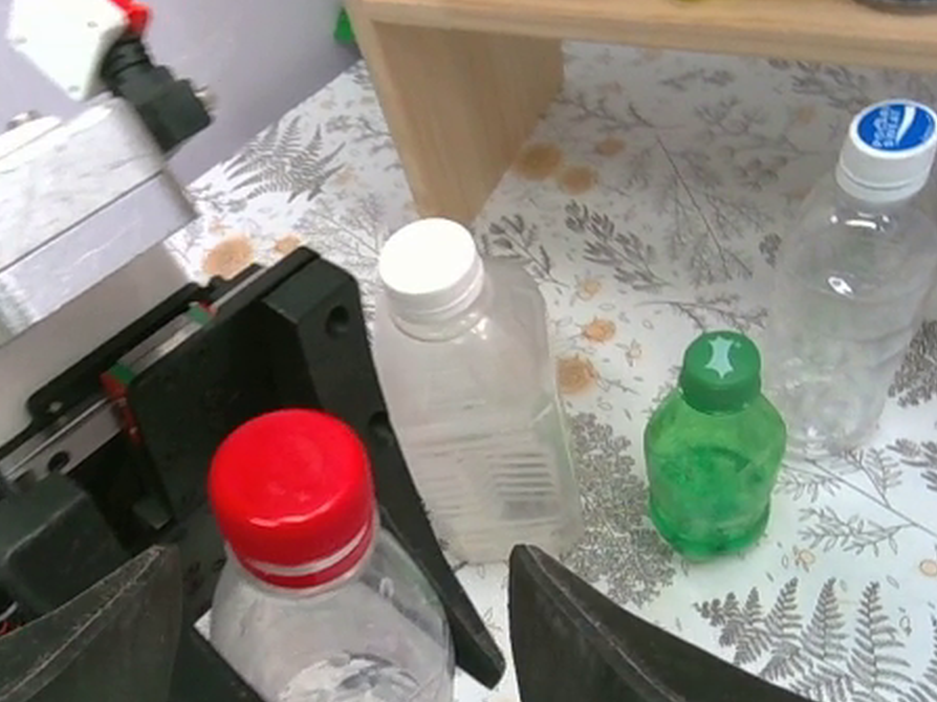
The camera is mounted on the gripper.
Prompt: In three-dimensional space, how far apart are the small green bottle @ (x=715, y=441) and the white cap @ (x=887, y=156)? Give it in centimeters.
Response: 12.5

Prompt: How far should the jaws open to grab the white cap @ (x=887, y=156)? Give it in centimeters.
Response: 3.1

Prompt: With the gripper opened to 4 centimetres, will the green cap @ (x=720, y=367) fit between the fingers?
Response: yes

